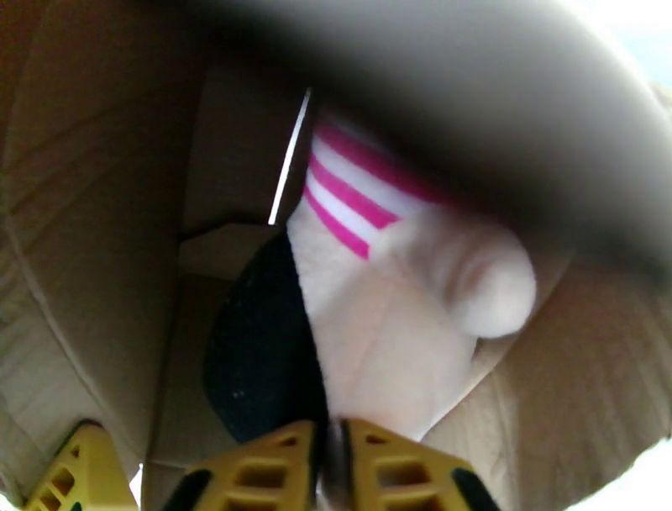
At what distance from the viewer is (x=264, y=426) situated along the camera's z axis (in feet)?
0.324

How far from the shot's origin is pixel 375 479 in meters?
0.060

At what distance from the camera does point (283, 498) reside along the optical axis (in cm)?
5.4

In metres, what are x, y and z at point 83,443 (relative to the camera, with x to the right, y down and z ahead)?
(-0.091, 0.068, 0.089)

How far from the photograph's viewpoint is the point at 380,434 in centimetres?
7.8

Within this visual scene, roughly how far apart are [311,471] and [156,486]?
0.141 meters

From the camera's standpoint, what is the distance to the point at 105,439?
0.103 m

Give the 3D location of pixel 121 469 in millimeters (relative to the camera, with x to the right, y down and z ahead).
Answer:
(-85, 85, 102)

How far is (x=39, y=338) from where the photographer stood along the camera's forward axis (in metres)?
0.071

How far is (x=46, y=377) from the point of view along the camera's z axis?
7.4 cm

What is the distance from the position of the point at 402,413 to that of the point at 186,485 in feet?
0.197

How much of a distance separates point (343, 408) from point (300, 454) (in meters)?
0.021

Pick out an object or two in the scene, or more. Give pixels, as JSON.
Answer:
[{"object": "plush doll", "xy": [378, 335]}]

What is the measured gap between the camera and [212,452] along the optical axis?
6.46 inches

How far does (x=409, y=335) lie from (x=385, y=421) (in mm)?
25
